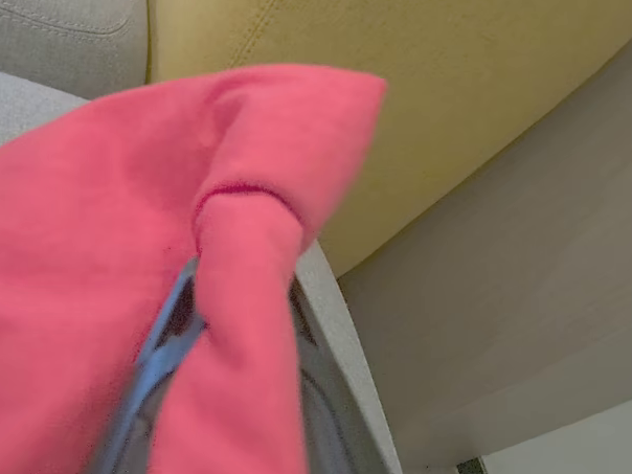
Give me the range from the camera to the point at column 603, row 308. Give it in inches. 18.1 in
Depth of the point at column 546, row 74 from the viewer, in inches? 17.3 in
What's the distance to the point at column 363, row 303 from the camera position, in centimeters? 63.0 cm
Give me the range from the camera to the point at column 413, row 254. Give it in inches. 23.0 in
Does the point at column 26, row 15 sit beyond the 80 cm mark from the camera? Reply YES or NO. NO
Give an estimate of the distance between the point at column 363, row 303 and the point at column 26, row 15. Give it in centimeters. 45.9 cm
